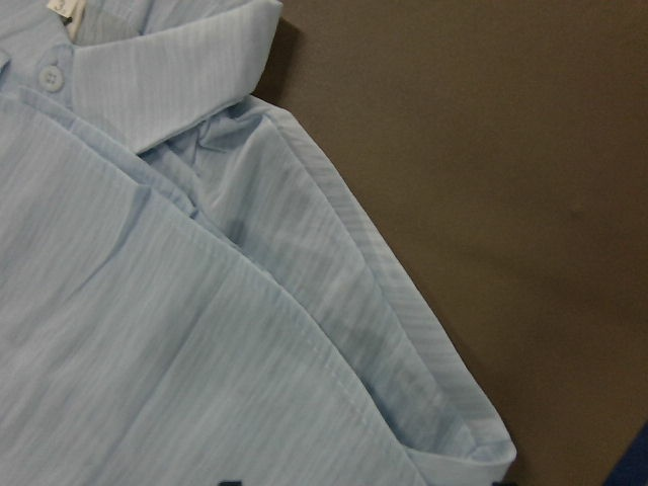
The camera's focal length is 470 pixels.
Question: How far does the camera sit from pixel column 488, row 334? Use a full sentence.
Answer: Pixel column 488, row 334 appears at a camera distance of 16.5 cm.

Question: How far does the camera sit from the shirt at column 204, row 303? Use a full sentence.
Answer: The shirt at column 204, row 303 appears at a camera distance of 18.9 cm.

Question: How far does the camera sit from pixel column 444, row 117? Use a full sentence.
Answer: Pixel column 444, row 117 appears at a camera distance of 17.7 cm.

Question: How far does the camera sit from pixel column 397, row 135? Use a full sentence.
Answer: Pixel column 397, row 135 appears at a camera distance of 18.1 cm.

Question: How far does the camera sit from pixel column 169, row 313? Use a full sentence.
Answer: Pixel column 169, row 313 appears at a camera distance of 19.3 cm.

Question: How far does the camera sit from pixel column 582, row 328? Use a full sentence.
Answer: Pixel column 582, row 328 appears at a camera distance of 15.7 cm.

